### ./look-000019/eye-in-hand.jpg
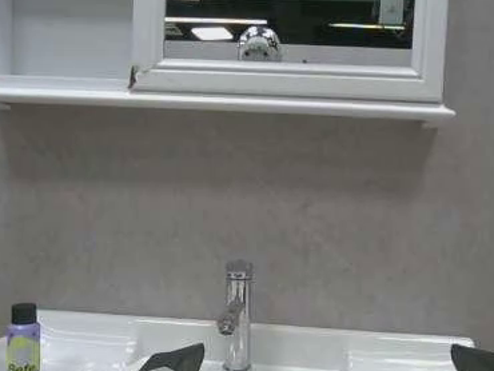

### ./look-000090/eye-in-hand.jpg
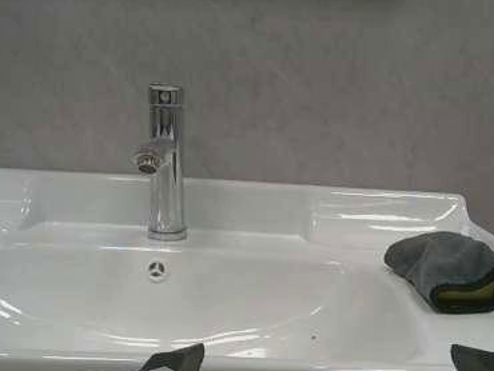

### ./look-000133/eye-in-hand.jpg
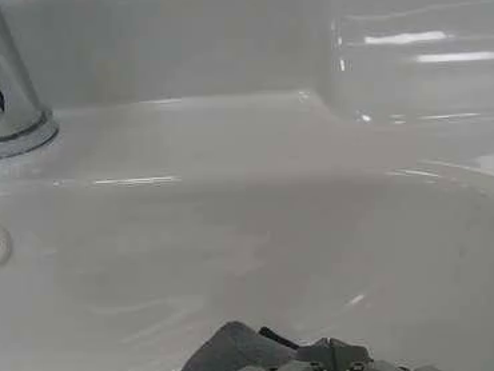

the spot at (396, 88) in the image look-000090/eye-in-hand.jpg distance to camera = 71.8 cm.
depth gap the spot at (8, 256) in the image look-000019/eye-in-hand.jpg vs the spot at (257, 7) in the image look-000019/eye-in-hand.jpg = 15.3 cm.
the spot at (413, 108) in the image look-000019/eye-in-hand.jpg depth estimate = 77.9 cm.
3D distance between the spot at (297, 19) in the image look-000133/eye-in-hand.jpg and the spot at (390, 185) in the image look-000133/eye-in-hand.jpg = 12.4 cm.
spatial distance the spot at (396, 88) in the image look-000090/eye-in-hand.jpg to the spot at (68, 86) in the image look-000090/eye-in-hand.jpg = 44.6 cm.
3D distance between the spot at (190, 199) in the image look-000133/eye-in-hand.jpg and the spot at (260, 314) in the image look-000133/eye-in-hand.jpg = 6.8 cm.
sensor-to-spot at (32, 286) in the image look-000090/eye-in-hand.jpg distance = 63.7 cm.
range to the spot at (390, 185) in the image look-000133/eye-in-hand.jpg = 24.3 cm.
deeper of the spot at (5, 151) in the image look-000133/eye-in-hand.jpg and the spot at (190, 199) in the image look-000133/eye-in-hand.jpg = The spot at (5, 151) in the image look-000133/eye-in-hand.jpg.
